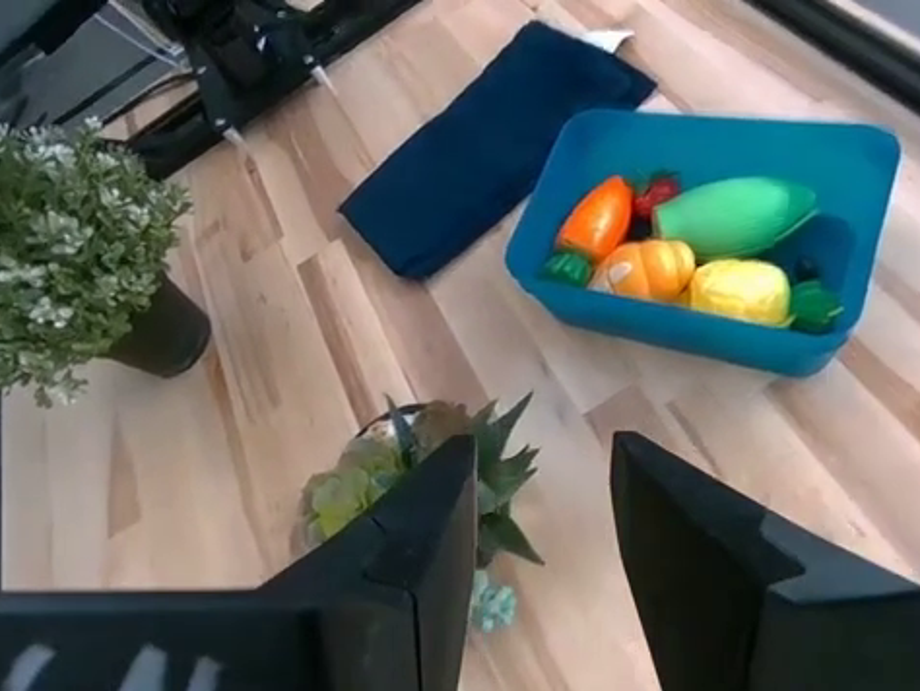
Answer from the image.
A tool is carried from the carrot at (592, 216) straight over to the lemon at (742, 292). Does it head left or right in the picture?
A: left
B: right
Answer: B: right
To approach the lemon at (742, 292), should a gripper at the image's centre head left or right in the picture?
A: right
B: left
Answer: A: right
